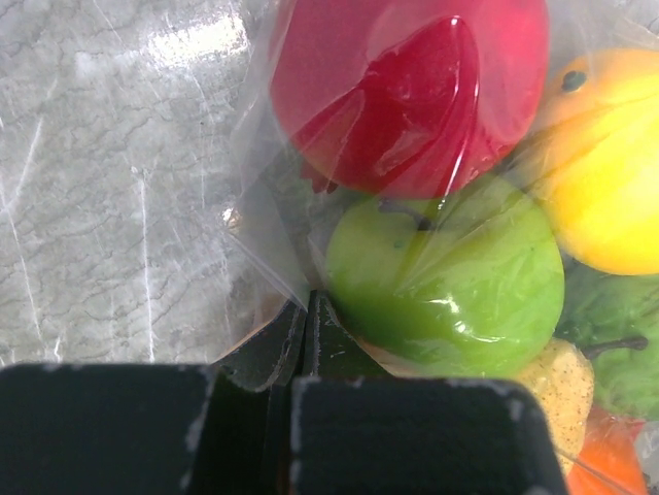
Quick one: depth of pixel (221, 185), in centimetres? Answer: 16.6cm
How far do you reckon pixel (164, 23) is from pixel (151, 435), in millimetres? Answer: 150mm
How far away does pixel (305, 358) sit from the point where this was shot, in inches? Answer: 3.5in
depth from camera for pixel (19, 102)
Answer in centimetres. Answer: 14.6cm
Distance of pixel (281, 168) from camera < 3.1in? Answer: No
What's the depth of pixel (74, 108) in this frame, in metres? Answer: 0.148m
